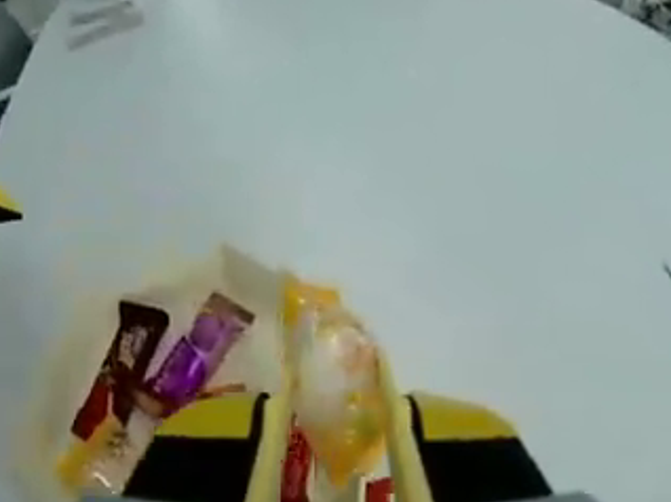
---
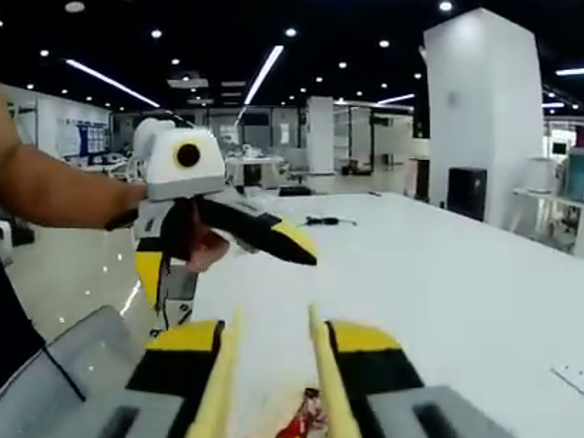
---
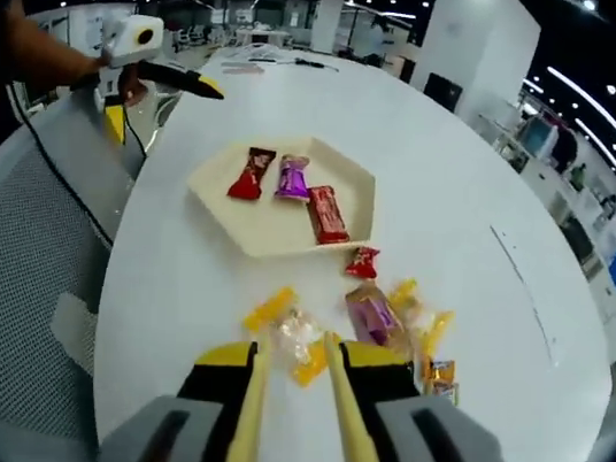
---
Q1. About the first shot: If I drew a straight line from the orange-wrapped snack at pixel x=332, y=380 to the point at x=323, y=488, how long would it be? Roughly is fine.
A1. 110 mm

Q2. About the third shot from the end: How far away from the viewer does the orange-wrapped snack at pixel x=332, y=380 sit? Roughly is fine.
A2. 138 mm

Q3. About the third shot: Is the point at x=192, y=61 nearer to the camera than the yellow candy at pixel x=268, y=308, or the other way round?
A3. the yellow candy at pixel x=268, y=308

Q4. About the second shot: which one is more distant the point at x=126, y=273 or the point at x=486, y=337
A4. the point at x=126, y=273

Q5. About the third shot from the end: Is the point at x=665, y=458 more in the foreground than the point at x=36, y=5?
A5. yes

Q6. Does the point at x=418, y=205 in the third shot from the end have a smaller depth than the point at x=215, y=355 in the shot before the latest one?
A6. no

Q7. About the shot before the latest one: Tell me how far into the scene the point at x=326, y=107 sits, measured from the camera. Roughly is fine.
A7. 5647 mm

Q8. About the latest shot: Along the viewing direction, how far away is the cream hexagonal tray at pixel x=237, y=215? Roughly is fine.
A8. 249 mm

